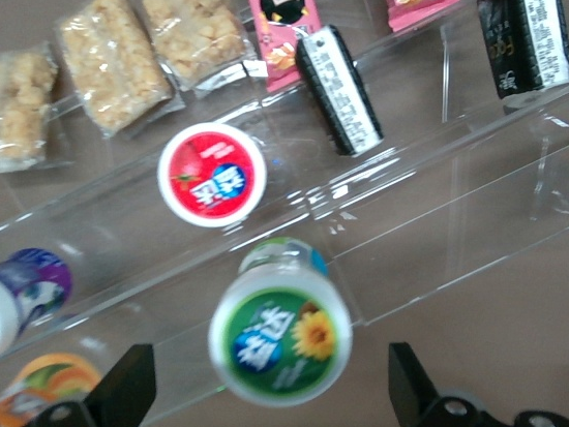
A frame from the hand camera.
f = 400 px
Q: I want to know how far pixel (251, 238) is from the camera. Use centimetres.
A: Depth: 37.9cm.
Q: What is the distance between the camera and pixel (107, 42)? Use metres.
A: The depth is 0.329m.
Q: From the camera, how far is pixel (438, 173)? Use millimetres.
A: I'd estimate 369mm.
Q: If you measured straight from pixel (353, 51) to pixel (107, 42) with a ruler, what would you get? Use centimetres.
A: ~20.9cm
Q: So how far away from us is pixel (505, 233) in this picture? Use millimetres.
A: 376mm, roughly.
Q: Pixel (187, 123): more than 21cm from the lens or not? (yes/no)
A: Yes
